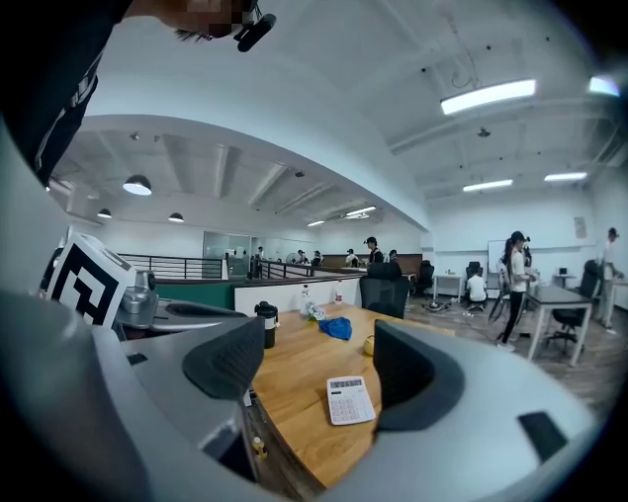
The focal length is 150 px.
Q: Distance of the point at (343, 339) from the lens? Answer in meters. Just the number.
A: 0.705
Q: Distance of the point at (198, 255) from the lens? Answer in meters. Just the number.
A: 4.707
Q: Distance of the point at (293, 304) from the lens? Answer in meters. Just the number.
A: 1.104
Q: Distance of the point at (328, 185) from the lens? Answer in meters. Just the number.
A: 4.054
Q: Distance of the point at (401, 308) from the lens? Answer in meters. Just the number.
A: 1.255
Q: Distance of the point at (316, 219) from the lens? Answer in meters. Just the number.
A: 5.441
